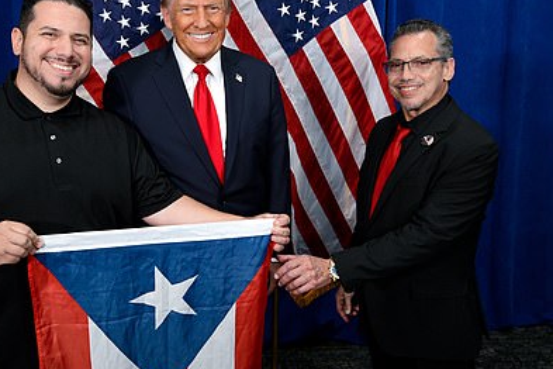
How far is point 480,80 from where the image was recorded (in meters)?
3.47

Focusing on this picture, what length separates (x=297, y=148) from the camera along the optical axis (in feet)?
9.93

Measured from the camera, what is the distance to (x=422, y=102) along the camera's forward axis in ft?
6.79

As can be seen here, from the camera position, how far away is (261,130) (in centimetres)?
240

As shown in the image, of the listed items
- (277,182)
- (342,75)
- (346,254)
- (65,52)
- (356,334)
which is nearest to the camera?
(65,52)

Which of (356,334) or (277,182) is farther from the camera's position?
(356,334)

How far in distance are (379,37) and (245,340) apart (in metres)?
1.70

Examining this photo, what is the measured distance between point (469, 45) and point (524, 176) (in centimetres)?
81

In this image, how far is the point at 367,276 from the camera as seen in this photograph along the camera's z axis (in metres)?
2.10

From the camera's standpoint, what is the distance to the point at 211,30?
7.46 ft

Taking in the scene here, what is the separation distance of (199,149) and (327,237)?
3.55ft

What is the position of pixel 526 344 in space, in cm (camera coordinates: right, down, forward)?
(135, 86, 359)

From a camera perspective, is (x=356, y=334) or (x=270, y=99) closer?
(x=270, y=99)

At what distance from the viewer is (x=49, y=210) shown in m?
1.76

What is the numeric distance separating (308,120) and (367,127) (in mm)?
285

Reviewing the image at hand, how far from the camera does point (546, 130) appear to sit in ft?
11.8

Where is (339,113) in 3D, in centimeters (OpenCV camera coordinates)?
(29, -33, 303)

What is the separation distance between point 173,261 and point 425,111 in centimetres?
94

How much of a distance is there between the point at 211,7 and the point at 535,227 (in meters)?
2.41

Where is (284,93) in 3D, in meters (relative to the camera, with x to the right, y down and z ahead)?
(0.04, -0.41, 2.98)

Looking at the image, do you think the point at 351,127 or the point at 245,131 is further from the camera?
the point at 351,127

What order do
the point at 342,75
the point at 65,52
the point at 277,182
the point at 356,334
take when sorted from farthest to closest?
1. the point at 356,334
2. the point at 342,75
3. the point at 277,182
4. the point at 65,52

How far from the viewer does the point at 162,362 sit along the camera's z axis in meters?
1.78
